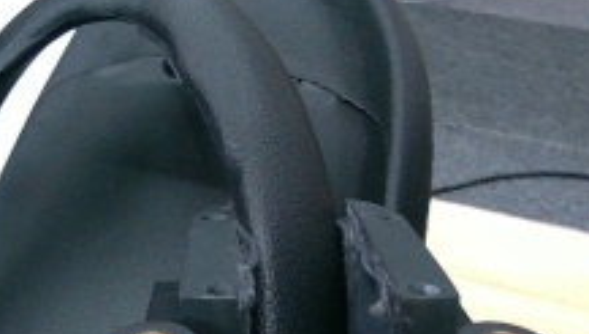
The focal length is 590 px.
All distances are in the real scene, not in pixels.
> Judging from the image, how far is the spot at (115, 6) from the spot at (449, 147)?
1185 mm.
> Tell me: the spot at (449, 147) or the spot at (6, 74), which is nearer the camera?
The spot at (6, 74).
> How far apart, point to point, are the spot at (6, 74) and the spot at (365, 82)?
102 mm.
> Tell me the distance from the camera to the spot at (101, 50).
190 mm.
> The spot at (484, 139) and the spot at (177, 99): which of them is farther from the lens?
The spot at (484, 139).
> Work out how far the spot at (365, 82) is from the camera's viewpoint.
166 mm.
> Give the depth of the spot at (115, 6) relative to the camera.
134 mm.
